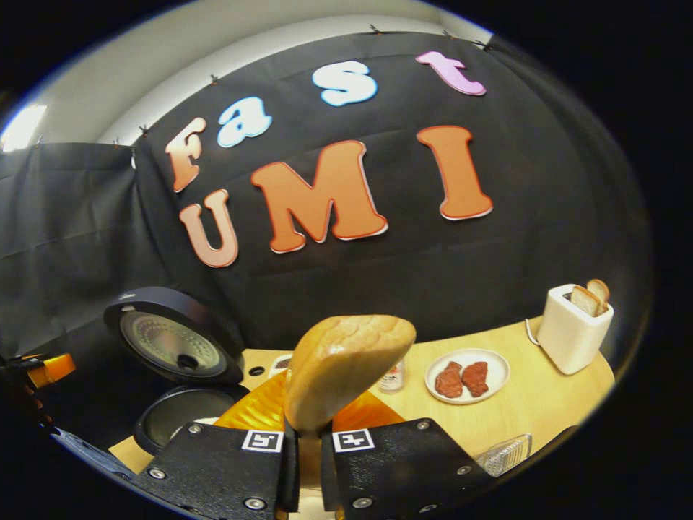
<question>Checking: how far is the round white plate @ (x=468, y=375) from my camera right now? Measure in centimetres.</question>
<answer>40.9 centimetres</answer>
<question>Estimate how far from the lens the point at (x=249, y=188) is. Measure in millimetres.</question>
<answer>668 millimetres</answer>
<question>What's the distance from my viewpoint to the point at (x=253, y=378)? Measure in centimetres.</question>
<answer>57.3 centimetres</answer>
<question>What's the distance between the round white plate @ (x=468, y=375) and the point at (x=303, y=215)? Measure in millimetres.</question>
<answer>647 millimetres</answer>
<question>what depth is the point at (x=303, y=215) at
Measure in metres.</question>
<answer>0.652 metres</answer>
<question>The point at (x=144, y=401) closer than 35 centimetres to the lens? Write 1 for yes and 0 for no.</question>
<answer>0</answer>
